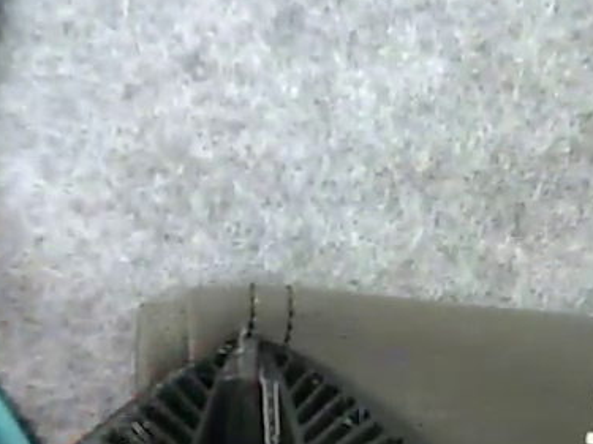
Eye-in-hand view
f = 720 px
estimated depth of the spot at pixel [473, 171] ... 12 cm
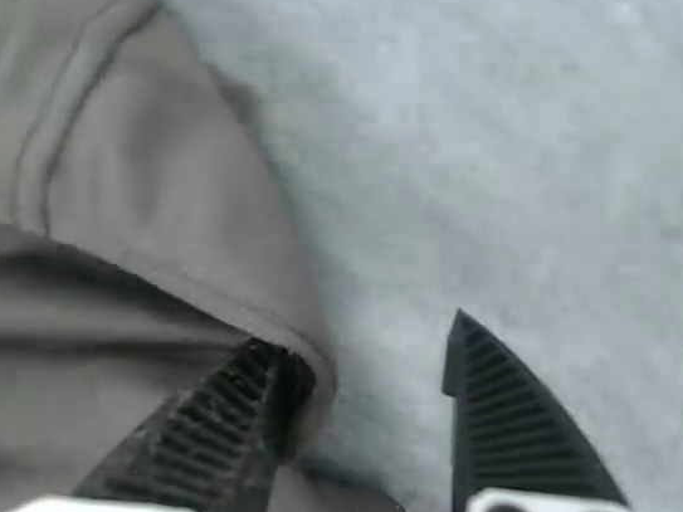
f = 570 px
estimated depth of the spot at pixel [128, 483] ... 8 cm
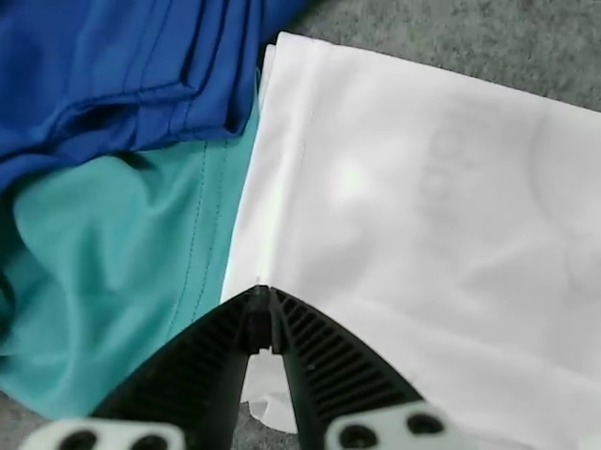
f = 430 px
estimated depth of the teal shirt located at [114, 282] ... 15 cm
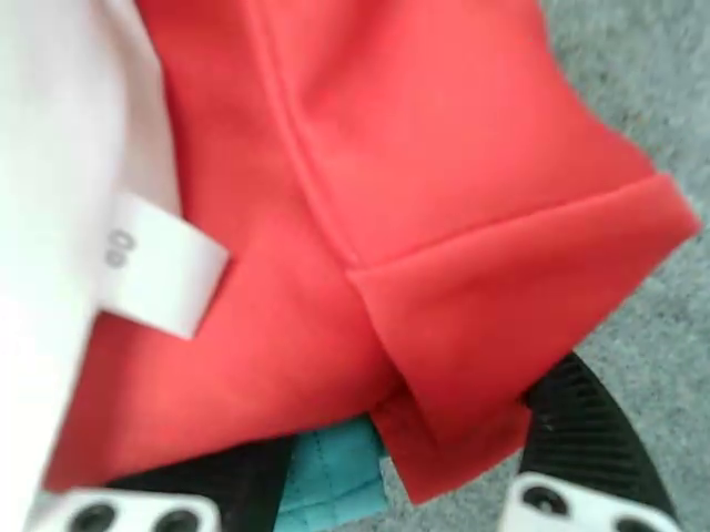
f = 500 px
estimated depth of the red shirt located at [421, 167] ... 7 cm
